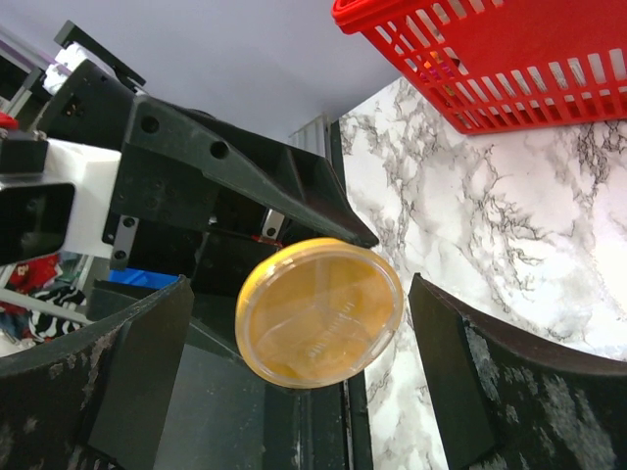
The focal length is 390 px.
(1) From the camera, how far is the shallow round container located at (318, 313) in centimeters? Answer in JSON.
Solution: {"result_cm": 17.7}
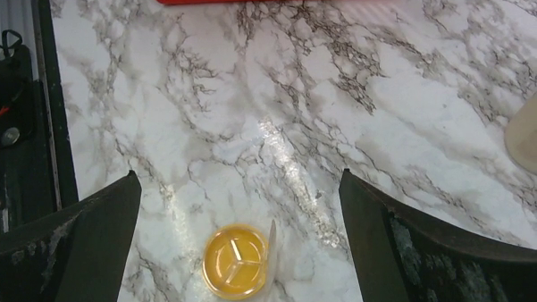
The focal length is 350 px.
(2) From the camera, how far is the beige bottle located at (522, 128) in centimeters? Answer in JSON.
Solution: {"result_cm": 33.1}
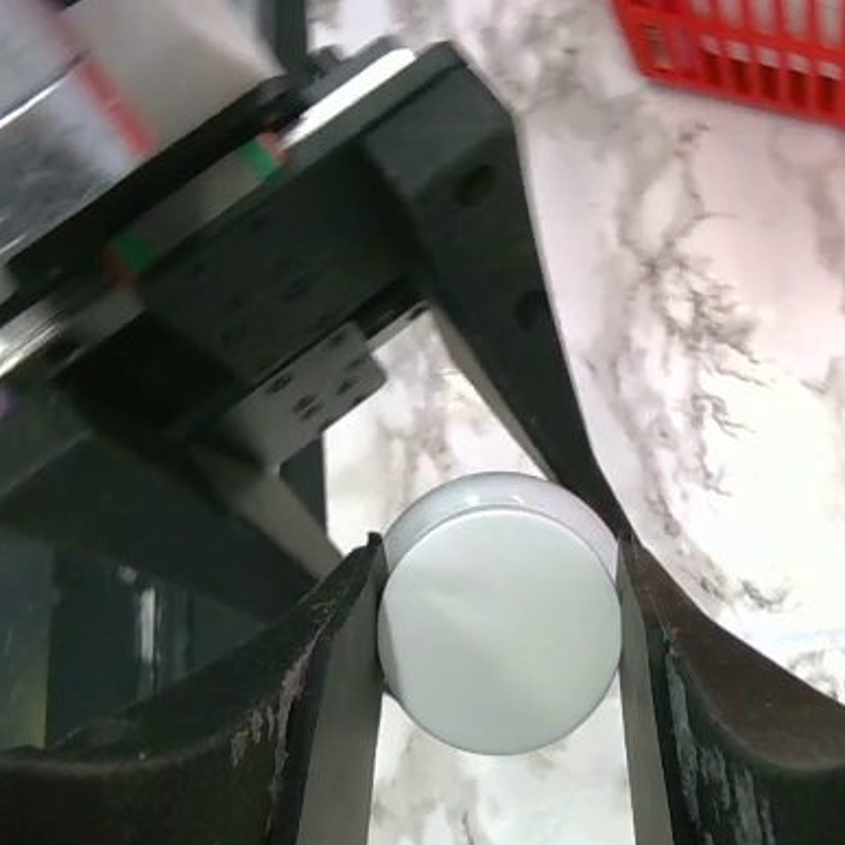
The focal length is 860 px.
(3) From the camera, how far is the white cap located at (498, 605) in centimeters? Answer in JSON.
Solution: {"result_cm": 13.2}
